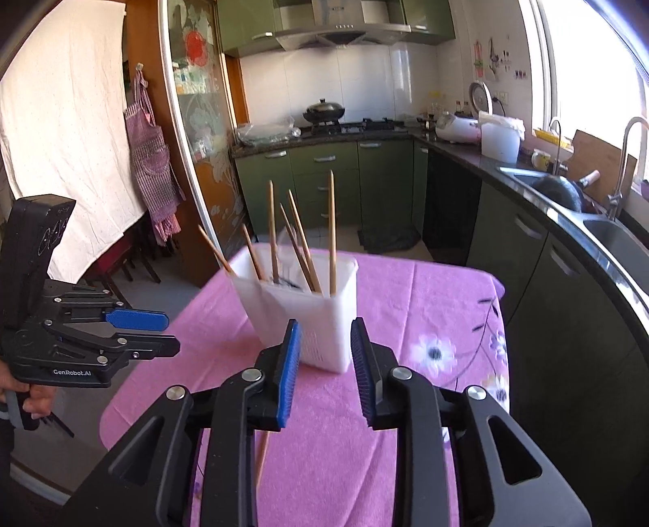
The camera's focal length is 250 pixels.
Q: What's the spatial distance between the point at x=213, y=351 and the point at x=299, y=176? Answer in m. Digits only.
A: 1.54
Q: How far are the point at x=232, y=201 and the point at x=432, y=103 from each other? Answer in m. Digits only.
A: 1.89
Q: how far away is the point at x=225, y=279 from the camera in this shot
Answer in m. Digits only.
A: 0.52
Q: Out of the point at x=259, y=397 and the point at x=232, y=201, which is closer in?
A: point at x=259, y=397
